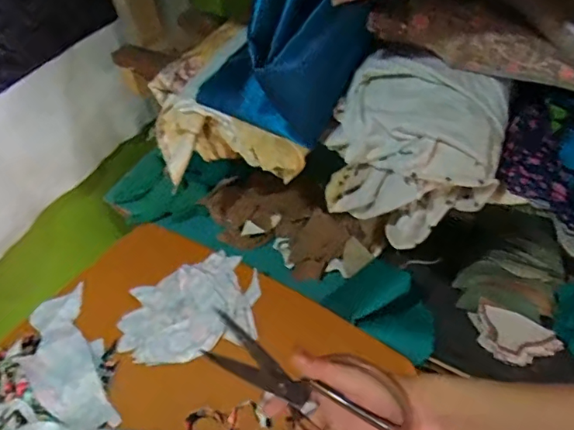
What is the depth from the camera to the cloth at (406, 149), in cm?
57.8
